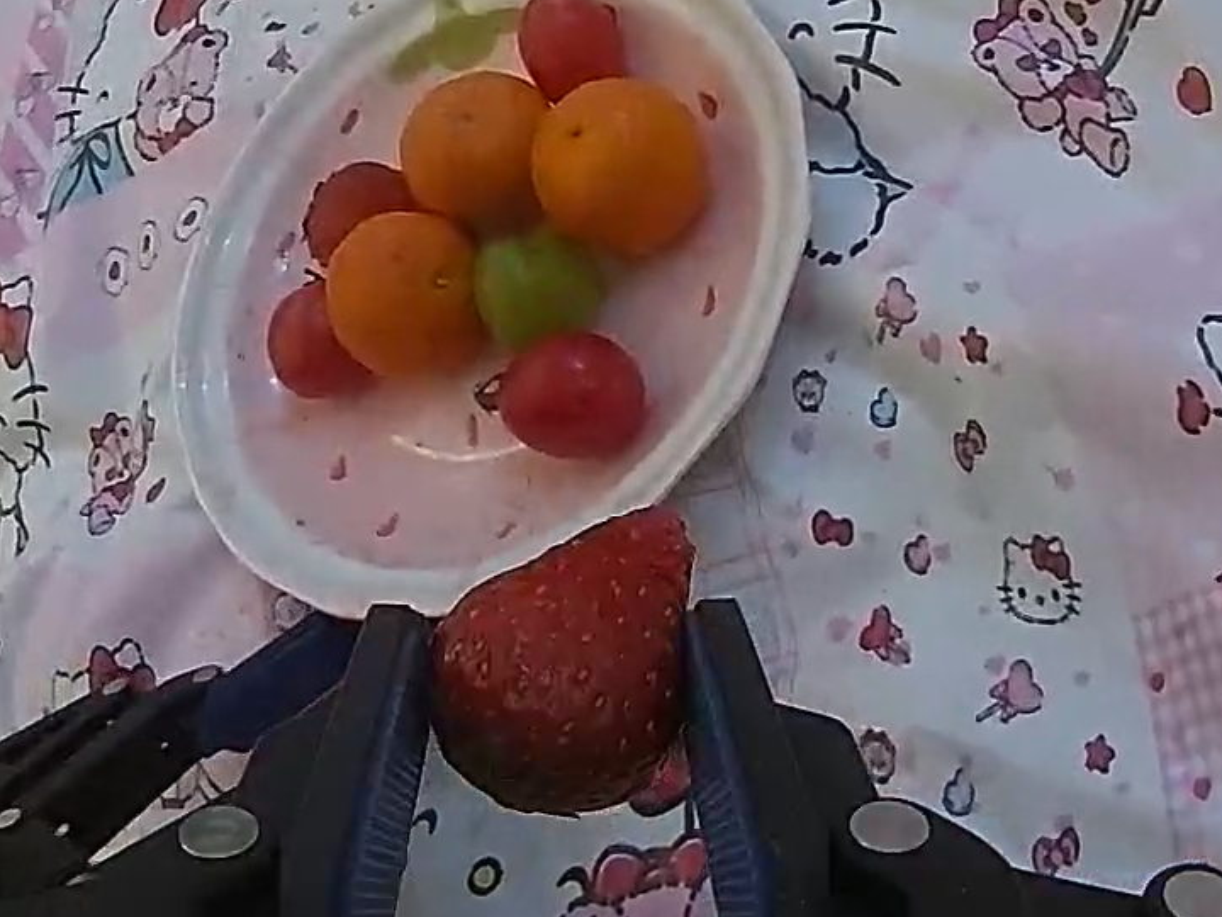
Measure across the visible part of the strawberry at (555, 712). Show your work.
True span ≈ 3.3 cm
Edge pixels: (549, 812), (566, 544)
Apparent span = √((566 − 549)² + (812 − 544)²) = 269 px
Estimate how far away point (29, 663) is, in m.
0.306
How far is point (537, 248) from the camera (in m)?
0.257
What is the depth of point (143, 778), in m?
0.215
